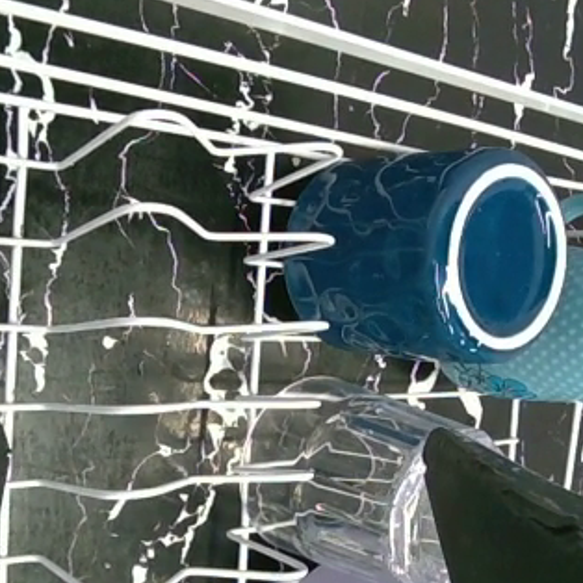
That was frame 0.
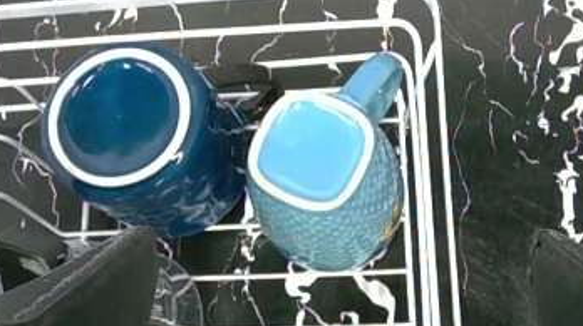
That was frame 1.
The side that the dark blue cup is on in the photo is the left.
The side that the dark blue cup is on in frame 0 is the right.
